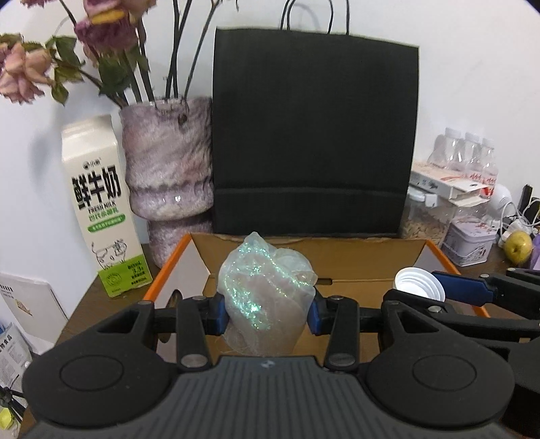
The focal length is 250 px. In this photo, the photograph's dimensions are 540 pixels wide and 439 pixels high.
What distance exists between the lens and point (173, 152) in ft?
0.860

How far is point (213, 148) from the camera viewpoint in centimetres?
27.9

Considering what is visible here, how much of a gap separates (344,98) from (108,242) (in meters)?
0.331

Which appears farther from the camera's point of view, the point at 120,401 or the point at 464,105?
the point at 464,105

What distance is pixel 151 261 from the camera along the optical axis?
36.0 centimetres

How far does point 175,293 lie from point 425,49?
54.7 cm

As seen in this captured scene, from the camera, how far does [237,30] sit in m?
0.221

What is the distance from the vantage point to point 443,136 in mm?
365

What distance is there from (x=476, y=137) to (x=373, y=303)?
1.273 ft

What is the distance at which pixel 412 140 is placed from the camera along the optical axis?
0.866 ft

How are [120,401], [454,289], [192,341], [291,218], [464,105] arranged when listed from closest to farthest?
1. [120,401]
2. [192,341]
3. [454,289]
4. [291,218]
5. [464,105]

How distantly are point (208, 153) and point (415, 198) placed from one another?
0.282m

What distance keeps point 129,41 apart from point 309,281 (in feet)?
0.830

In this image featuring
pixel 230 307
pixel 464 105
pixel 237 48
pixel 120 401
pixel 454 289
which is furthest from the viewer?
pixel 464 105

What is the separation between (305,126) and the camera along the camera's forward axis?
0.271 m

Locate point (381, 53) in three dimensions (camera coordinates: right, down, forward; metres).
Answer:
(0.132, -0.202, 0.223)

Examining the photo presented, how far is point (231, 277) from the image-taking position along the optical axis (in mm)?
115

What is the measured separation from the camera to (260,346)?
0.109 meters

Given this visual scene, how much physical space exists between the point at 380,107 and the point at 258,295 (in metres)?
0.261

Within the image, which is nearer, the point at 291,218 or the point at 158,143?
the point at 158,143

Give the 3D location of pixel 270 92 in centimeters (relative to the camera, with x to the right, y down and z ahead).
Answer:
(0.2, -14.9, 25.4)

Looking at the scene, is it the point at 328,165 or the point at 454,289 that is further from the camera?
the point at 328,165

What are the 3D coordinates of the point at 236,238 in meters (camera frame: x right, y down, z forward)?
(-0.040, 0.016, 0.313)
